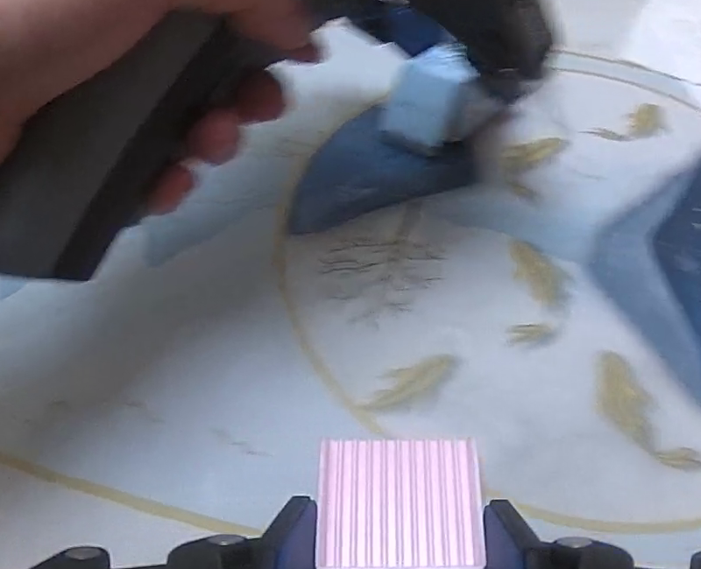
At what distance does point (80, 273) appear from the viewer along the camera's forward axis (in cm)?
15.7

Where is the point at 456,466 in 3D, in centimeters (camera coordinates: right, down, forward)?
(2.6, 4.4, 15.3)

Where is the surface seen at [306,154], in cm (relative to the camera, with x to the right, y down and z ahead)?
(-1.9, -5.6, 27.9)

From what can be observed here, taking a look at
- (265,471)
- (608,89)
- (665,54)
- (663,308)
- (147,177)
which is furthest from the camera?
(665,54)

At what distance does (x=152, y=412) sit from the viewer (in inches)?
7.79

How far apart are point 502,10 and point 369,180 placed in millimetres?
108

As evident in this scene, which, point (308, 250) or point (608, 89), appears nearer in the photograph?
point (308, 250)

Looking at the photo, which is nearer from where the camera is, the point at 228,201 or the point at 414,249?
the point at 414,249

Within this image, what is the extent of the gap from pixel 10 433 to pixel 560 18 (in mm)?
362

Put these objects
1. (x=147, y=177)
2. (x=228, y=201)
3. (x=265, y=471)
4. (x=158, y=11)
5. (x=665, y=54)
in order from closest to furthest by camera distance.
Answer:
1. (x=158, y=11)
2. (x=147, y=177)
3. (x=265, y=471)
4. (x=228, y=201)
5. (x=665, y=54)

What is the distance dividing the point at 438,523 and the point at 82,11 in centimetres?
13.8

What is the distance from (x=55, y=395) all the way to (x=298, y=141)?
0.150 meters

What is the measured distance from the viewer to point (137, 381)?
20.6 centimetres

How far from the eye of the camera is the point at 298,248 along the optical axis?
241mm

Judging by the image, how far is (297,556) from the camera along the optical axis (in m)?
0.116

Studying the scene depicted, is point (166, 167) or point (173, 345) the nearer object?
point (166, 167)

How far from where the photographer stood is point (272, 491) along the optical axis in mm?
178

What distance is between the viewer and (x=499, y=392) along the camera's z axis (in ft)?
0.641

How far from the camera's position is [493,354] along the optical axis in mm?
205

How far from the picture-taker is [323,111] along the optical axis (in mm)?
301

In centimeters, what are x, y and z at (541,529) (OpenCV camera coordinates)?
(5.2, 6.7, 16.5)

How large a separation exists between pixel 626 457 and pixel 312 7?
15.5cm

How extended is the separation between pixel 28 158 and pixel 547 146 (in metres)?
0.215
